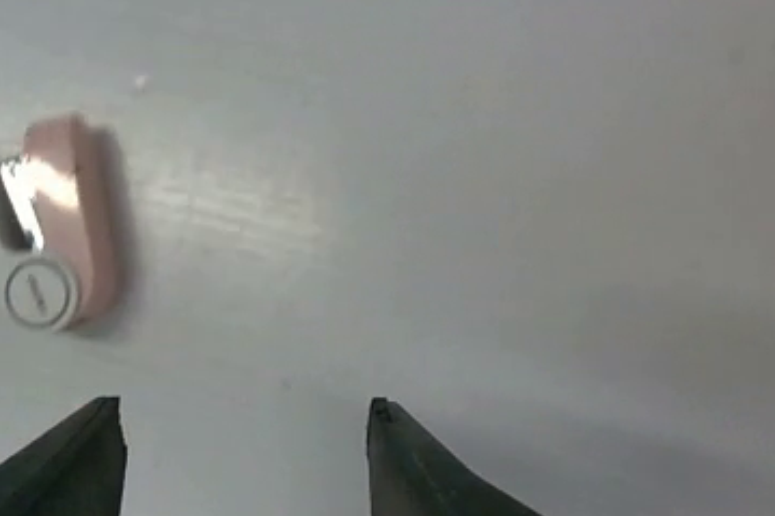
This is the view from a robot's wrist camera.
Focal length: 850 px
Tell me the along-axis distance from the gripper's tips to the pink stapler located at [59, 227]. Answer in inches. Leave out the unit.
4.1
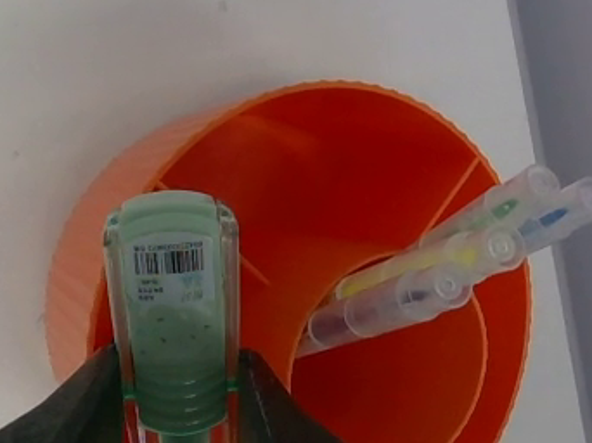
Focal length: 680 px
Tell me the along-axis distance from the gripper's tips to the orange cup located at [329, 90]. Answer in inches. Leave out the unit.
3.2
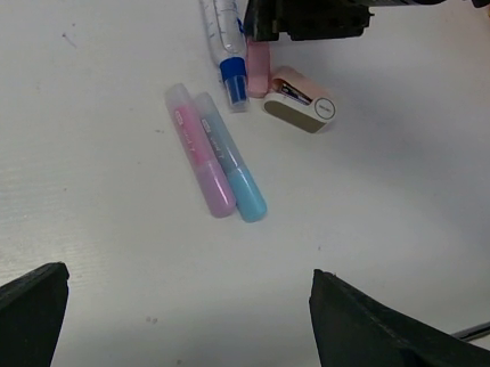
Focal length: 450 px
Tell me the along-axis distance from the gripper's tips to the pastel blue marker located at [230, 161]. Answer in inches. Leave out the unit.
8.0
